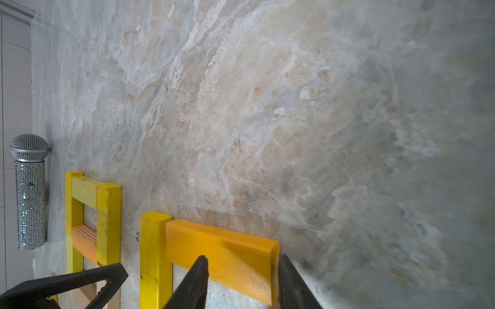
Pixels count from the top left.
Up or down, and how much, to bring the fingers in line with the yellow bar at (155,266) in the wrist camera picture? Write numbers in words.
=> Down by five centimetres.
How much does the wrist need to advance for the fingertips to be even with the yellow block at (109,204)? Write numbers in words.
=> Ten centimetres.
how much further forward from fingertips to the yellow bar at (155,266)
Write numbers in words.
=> Three centimetres.
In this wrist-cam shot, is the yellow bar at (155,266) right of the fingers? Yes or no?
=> No.
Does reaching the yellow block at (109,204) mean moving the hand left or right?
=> Left.
